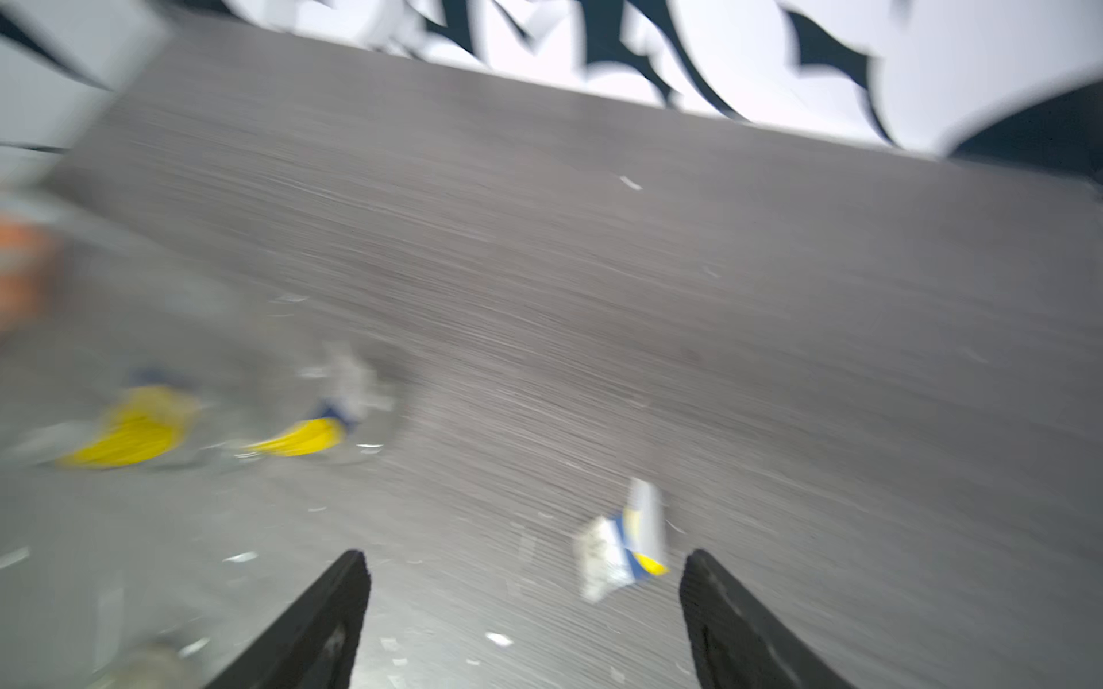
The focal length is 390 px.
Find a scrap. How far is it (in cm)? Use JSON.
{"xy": [624, 549], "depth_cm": 27.6}
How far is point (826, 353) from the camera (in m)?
0.31
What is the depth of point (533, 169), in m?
0.42
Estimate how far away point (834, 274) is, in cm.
33.7
